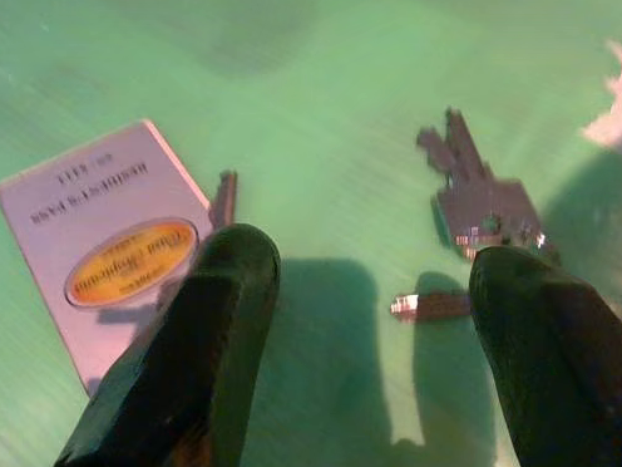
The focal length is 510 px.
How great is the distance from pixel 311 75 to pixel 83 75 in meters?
0.083

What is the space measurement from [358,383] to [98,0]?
0.596ft

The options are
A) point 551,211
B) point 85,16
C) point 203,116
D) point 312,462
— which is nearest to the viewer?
point 312,462

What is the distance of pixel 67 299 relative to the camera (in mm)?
138

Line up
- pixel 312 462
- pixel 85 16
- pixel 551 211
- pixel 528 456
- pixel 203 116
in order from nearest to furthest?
pixel 528 456 → pixel 312 462 → pixel 551 211 → pixel 203 116 → pixel 85 16

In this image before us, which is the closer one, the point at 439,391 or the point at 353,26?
the point at 439,391

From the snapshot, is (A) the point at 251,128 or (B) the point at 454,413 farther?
(A) the point at 251,128

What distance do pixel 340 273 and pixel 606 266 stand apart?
0.240ft

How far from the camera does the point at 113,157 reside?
0.533ft

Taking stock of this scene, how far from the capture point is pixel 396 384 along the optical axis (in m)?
0.123

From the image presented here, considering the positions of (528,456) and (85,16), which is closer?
(528,456)

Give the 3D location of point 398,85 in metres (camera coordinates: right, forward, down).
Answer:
(0.030, 0.170, -0.050)

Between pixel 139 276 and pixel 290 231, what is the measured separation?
0.043 meters

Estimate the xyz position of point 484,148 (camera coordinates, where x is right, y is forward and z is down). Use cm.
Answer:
(5.4, 15.4, -2.6)

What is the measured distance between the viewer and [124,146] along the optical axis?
16.4 centimetres

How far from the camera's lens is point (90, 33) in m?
0.194

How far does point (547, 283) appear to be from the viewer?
7.6cm

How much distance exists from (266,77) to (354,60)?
3.2 cm

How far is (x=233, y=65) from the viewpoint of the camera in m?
0.180

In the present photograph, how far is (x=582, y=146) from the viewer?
6.02 inches

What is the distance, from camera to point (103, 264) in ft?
0.471

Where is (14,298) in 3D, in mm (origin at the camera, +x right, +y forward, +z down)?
(-80, 140, 17)

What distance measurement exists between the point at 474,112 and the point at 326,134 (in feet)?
0.162
